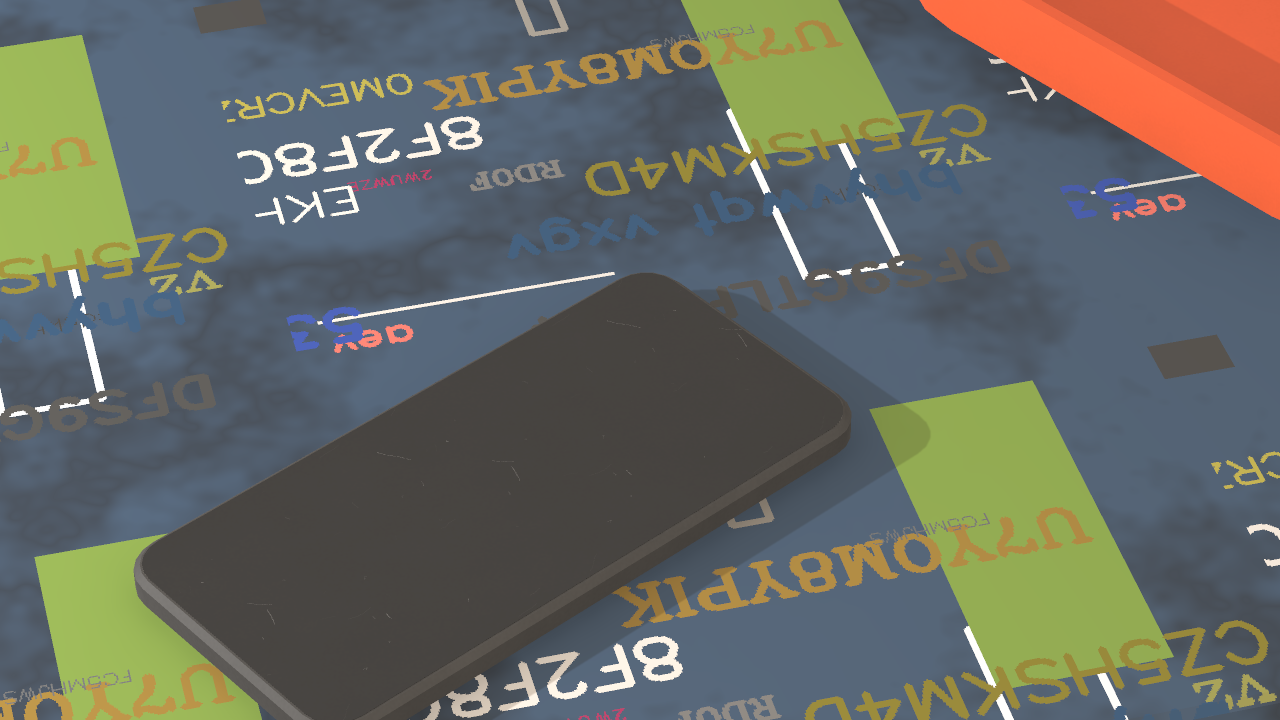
[request] If I'm looking through this camera, how far away is the phone @ (491, 505)?
[reply] 91.7 cm
[request] Estimate how far from the lens point (850, 408) is.
[reply] 95.4 cm
[request] What's the range from the camera to point (25, 125)?
[reply] 104.0 cm
